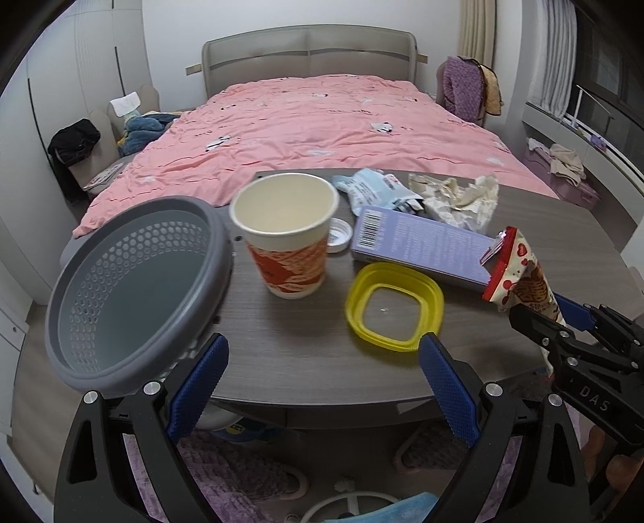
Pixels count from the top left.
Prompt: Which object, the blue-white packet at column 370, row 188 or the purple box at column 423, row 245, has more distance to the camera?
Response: the blue-white packet

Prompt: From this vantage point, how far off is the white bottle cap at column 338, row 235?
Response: about 24.0 cm

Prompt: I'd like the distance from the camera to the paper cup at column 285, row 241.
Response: about 13.9 cm

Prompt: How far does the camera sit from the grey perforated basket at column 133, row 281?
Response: about 31.1 cm

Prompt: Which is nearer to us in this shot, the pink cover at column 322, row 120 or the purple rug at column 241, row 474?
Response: the purple rug

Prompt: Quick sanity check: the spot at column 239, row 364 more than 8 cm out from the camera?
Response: yes

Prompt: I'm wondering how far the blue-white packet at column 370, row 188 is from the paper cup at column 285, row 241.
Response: about 14.8 cm

